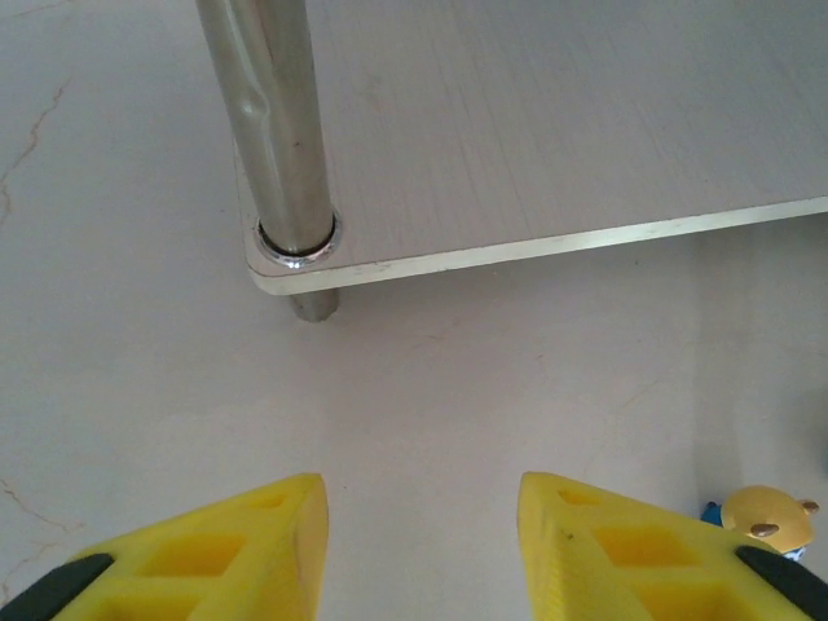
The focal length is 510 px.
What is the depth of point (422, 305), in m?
0.25
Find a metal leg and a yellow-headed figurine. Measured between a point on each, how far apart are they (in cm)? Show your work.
Metal leg: pixel (256, 39), depth ≈ 11.2 cm
Yellow-headed figurine: pixel (760, 511), depth ≈ 18.8 cm
Gap across the image ≈ 21.3 cm
Depth gap = 18.8 - 11.2 = 7.6 cm
Distance = √(gap across the image² + depth gap²) = √(21.3² + 7.6²) = 22.6 cm
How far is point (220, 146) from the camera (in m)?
0.27
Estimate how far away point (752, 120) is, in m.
0.23
